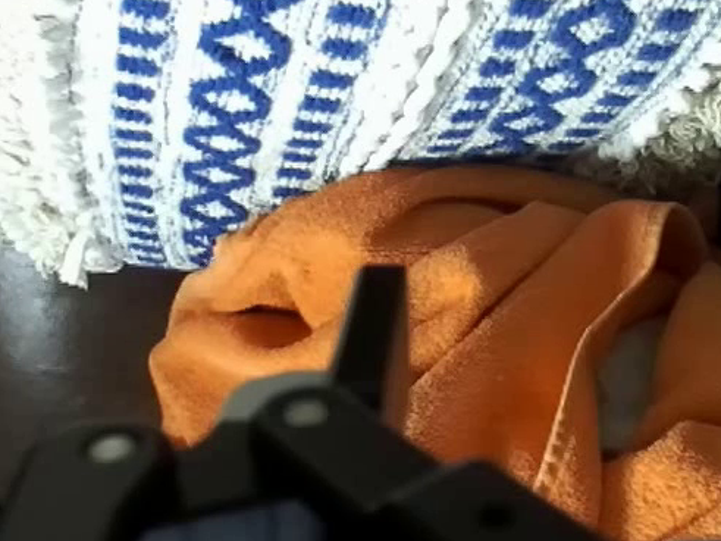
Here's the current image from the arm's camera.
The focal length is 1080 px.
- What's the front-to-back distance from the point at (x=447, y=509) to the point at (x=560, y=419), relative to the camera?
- The point at (x=560, y=419) sits 15.8 inches further back.
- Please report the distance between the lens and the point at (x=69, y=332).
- Depth: 32.9 inches.
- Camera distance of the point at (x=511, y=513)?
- It's about 3.6 inches away.
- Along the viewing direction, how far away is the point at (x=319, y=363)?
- About 22.9 inches.
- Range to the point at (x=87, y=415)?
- 35.2 inches from the camera.
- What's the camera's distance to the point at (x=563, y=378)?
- About 20.5 inches from the camera.
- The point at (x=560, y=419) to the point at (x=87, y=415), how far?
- It comes to 19.9 inches.
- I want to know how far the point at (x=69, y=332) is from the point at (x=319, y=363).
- Looks like 12.6 inches.
